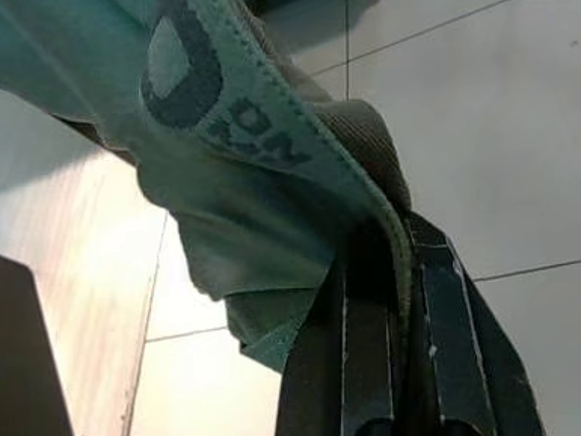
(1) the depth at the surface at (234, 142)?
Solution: Looks like 8.6 cm.
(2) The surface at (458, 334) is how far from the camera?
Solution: Maybe 7.3 cm.
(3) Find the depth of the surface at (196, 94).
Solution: Roughly 8.3 cm from the viewpoint.
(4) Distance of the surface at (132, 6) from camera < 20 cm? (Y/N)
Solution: Y.
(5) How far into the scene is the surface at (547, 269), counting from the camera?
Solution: 87.2 cm.
